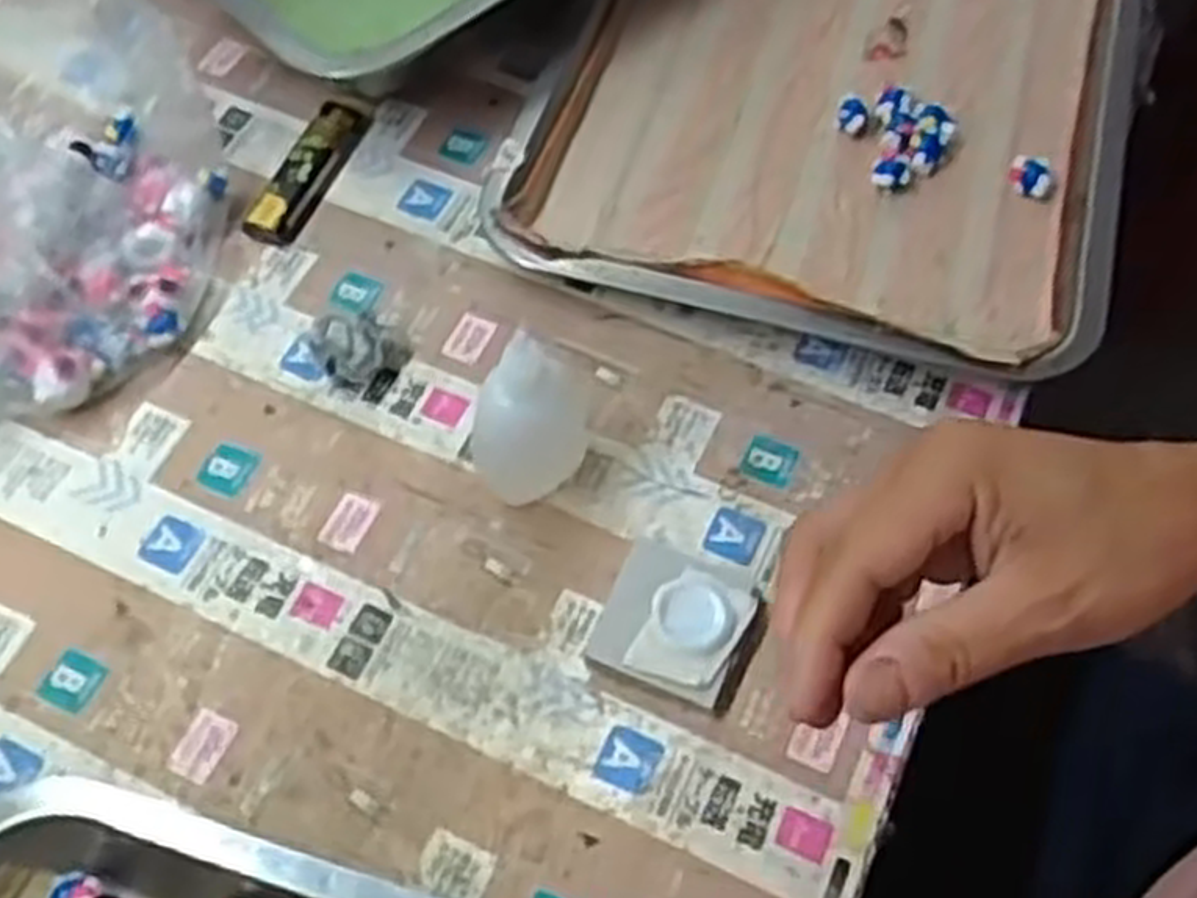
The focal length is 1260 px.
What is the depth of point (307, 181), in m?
0.569
